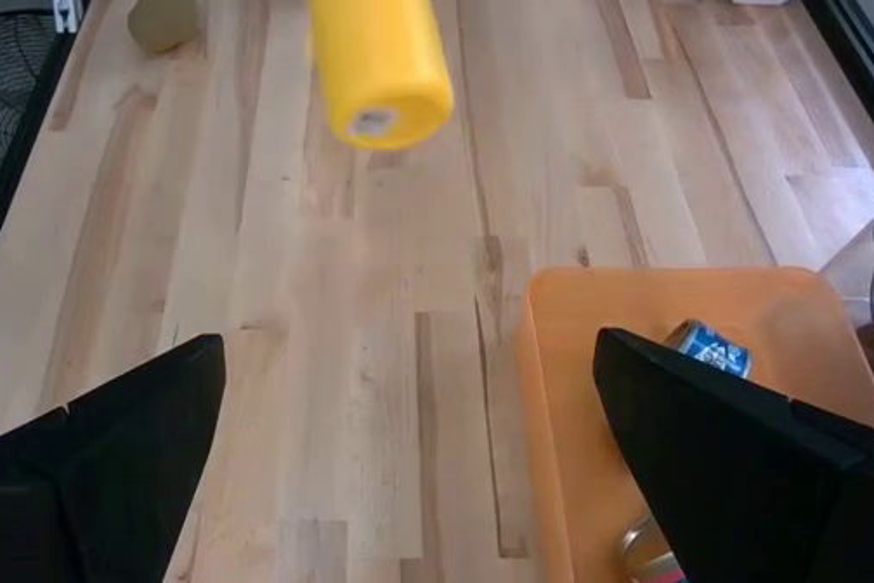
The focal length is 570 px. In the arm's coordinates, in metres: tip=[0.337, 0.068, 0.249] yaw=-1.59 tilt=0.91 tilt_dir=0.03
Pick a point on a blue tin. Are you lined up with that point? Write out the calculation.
Blue tin: at (694, 339)
Where the gripper would land if lowered straight down: (414, 525)
Offset right in the picture: about 0.151 m
Offset up in the picture: about 0.080 m
Picture right, in the arm's axes = (cos(yaw), sin(yaw)) = (cos(-1.59), sin(-1.59)) = (-0.019, -1.000)
Picture up, in the arm's axes = (-sin(yaw), cos(yaw)) = (1.000, -0.019)
Move = offset right * picture right + offset up * picture up = 0.151 * (-0.019, -1.000) + 0.080 * (1.000, -0.019) = (0.077, -0.153) m
Goal = tip + move = (0.337, 0.068) + (0.077, -0.153) = (0.414, -0.085) m
Length of the move = sqrt(0.077^2 + (-0.153)^2) = 0.171 m
Lined up (within 0.02 m)? 0.171 >= 0.02, so no
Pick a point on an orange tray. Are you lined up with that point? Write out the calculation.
Orange tray: at (772, 307)
Where the gripper would land if lowered straight down: (414, 525)
Offset right in the picture: about 0.241 m
Offset up in the picture: about 0.126 m
Picture right, in the arm's axes = (cos(yaw), sin(yaw)) = (cos(-1.59), sin(-1.59)) = (-0.019, -1.000)
Picture up, in the arm's axes = (-sin(yaw), cos(yaw)) = (1.000, -0.019)
Move = offset right * picture right + offset up * picture up = 0.241 * (-0.019, -1.000) + 0.126 * (1.000, -0.019) = (0.121, -0.243) m
Goal = tip + move = (0.337, 0.068) + (0.121, -0.243) = (0.458, -0.175) m
Length of the move = sqrt(0.121^2 + (-0.243)^2) = 0.271 m
Lined up (within 0.02 m)? 0.271 >= 0.02, so no
